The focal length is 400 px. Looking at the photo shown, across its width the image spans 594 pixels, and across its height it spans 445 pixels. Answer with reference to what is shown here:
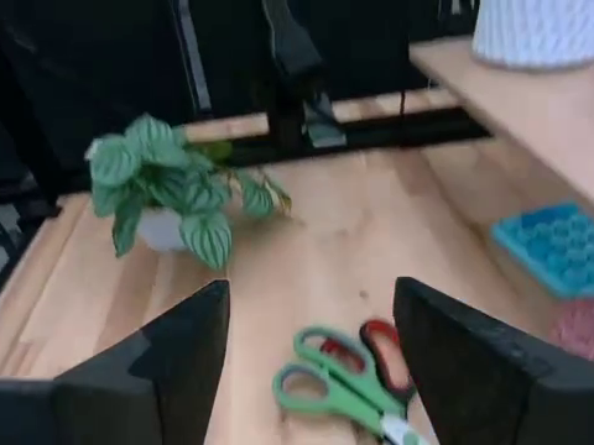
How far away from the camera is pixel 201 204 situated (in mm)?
394

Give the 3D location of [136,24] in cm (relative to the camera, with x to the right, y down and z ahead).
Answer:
(-50.5, -62.3, 122.7)

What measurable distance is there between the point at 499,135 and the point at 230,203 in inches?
12.86

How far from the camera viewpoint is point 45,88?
521 mm

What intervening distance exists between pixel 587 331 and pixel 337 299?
0.639ft

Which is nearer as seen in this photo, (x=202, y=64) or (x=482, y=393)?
(x=482, y=393)

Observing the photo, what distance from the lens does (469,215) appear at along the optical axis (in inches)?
18.76

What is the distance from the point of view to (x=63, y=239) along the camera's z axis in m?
0.508

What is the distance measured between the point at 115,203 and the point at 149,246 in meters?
0.109

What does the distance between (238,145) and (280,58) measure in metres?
0.170

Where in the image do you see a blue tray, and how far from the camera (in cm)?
[568,247], 38.8 cm

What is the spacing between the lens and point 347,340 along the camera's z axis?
13.14 inches

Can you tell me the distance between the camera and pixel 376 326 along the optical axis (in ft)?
1.158

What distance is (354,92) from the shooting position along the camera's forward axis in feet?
4.571

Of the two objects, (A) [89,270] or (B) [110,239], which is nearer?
(A) [89,270]

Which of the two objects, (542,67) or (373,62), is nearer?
(542,67)

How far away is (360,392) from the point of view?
0.300 m

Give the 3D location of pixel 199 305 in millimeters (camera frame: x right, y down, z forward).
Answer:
(-21, 18, 85)
